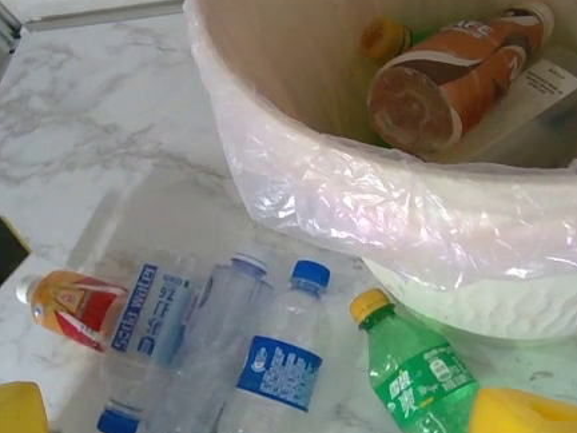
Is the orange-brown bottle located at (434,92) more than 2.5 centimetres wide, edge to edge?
Yes

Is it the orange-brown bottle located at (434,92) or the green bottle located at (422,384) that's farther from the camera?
The green bottle

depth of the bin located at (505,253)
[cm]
14.3 centimetres

